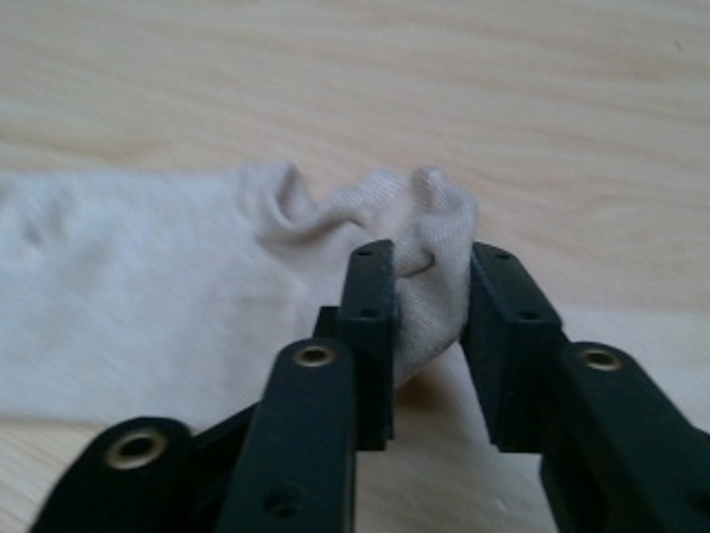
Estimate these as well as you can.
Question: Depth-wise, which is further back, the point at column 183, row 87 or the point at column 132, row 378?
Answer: The point at column 183, row 87, by depth.

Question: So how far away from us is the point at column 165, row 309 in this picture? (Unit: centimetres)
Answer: Roughly 13.9 centimetres from the viewpoint.

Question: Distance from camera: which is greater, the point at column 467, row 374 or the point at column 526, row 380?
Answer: I think the point at column 467, row 374.

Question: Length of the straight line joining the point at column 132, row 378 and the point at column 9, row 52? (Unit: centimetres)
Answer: About 17.0 centimetres.

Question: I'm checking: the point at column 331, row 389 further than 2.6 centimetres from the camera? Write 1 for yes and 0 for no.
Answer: 1

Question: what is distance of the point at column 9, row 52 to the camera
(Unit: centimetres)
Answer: Close to 21.3 centimetres.

